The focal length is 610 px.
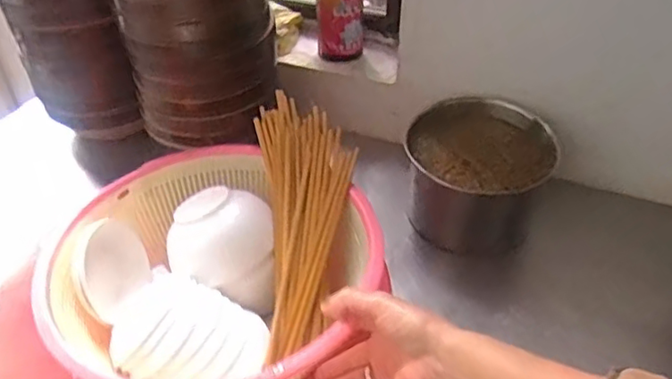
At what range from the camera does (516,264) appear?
0.743 m

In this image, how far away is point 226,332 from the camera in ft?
1.729

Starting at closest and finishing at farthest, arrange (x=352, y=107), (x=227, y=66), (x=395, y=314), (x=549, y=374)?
(x=549, y=374)
(x=395, y=314)
(x=227, y=66)
(x=352, y=107)

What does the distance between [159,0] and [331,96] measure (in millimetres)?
303

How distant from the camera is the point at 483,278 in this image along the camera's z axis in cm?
72.6

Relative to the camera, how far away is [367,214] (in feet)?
1.927

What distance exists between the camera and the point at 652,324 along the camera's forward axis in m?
0.718

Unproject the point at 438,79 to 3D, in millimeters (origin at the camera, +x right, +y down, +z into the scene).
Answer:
(142, -153, 847)

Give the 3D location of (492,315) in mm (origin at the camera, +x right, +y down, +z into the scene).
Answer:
(173, 139, 673)

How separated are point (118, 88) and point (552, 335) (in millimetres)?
617

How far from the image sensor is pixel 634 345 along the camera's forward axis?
68.8 centimetres

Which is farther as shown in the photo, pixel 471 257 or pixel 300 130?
pixel 471 257

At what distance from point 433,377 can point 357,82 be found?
1.691ft

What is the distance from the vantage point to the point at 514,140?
736 millimetres

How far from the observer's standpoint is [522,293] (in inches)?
27.46

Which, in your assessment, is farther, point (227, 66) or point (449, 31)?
point (449, 31)

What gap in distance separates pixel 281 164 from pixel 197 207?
9.5cm

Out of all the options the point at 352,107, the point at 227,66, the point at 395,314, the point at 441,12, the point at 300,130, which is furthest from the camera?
the point at 352,107

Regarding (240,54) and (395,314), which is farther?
(240,54)

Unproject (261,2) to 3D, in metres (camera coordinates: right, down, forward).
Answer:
(-0.086, -0.216, 0.704)

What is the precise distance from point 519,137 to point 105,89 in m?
0.542

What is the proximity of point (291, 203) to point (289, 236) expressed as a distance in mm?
34

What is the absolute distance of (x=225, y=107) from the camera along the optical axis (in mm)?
733
